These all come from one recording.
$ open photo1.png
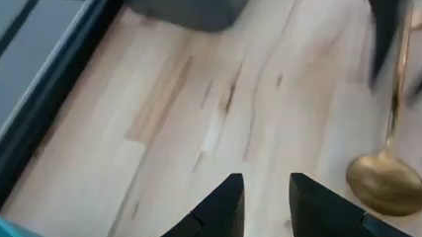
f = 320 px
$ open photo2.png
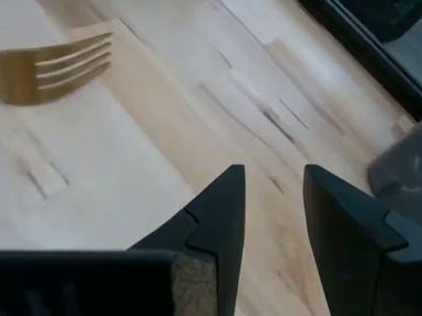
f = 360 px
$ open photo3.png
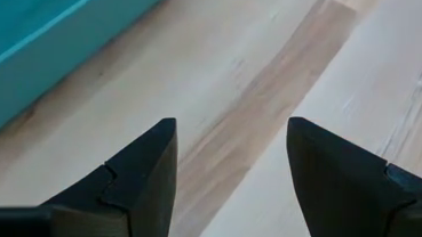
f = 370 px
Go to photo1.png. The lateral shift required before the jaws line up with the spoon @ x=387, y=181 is 9 centimeters right.
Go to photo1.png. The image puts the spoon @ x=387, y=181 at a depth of 21 centimeters.
